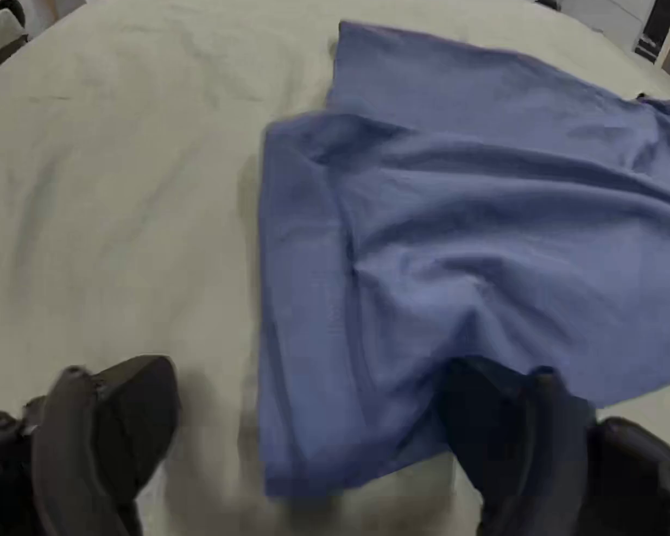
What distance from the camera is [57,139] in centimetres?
14.6

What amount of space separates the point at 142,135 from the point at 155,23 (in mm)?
256

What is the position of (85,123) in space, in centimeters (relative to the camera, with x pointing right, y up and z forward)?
(-17.7, 9.6, 15.3)

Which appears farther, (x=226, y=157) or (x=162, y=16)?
(x=162, y=16)

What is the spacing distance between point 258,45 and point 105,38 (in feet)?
0.799

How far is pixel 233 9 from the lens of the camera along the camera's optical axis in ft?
0.850

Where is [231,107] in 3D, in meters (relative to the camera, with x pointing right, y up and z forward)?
(-0.061, 0.095, 0.159)

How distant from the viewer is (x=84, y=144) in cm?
14.4

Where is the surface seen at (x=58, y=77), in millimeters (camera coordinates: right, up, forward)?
(-294, 190, 190)

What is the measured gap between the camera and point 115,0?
0.360m

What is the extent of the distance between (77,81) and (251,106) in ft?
0.681

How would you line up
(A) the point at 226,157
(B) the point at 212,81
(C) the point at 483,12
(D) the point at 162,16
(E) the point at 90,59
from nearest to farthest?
1. (A) the point at 226,157
2. (B) the point at 212,81
3. (E) the point at 90,59
4. (D) the point at 162,16
5. (C) the point at 483,12

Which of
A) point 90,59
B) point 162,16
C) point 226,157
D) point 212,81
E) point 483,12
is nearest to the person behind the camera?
point 226,157

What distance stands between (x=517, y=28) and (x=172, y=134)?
1.584 ft

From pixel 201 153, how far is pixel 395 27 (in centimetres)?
24.5

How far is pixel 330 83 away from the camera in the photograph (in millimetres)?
176

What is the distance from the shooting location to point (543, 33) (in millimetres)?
320

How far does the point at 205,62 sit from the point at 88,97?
105 mm

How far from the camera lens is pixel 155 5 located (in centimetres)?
29.4

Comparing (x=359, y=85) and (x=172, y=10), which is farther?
(x=172, y=10)

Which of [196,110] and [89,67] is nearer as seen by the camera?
[196,110]

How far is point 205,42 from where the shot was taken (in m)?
0.208

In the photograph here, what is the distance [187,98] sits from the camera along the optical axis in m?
0.163
